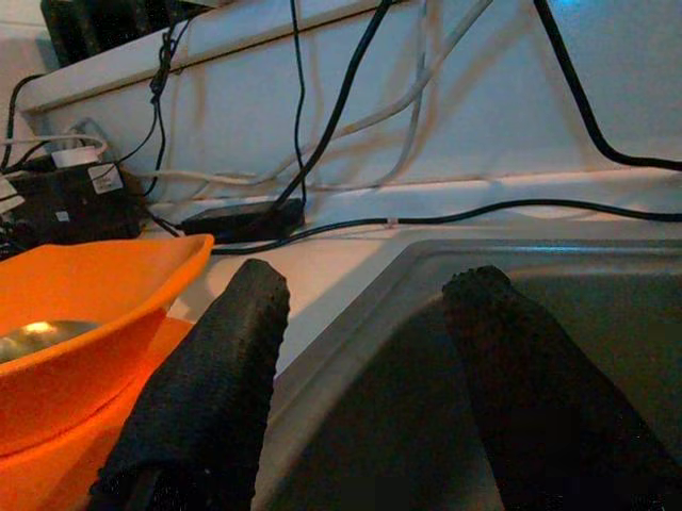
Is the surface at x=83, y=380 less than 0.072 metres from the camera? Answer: No
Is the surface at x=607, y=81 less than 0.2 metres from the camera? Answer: No
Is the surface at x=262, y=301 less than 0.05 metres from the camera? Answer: No
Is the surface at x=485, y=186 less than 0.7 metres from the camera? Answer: Yes
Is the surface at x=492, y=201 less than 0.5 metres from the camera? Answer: Yes
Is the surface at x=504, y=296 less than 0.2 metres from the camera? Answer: Yes
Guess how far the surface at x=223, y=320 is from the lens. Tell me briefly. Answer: About 0.075 metres.
